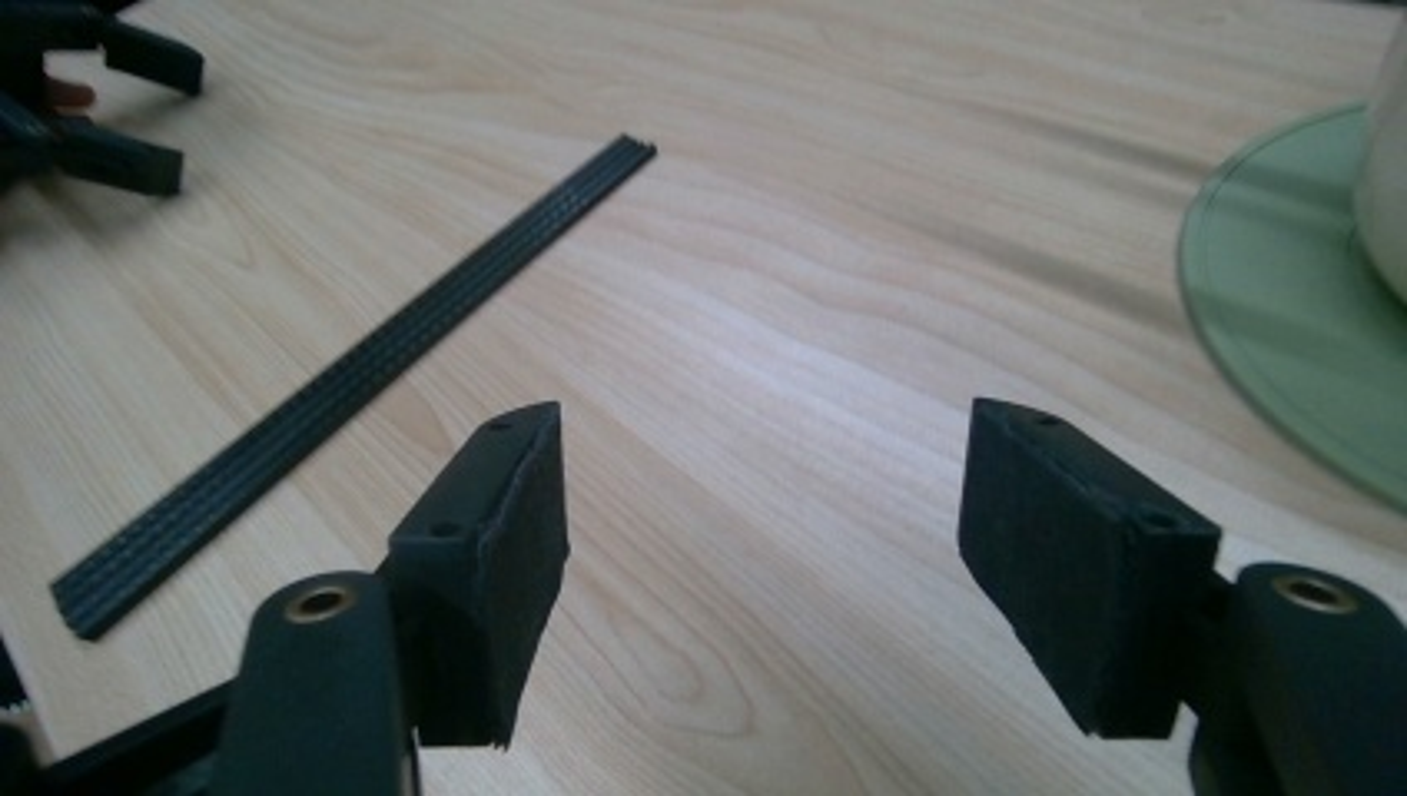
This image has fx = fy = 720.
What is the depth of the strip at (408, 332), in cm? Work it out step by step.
Physical size ~ 24.1 cm
Edges: (63, 620), (639, 140)
Apparent size = sqrt((639 - 63)**2 + (620 - 140)**2) = 750 px
Distance = focal length * physical size / apparent size = 720 * 24.1 / 750 = 23.1 cm
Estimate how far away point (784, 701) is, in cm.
16.0
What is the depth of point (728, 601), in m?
0.17
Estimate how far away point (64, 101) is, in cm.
34.5
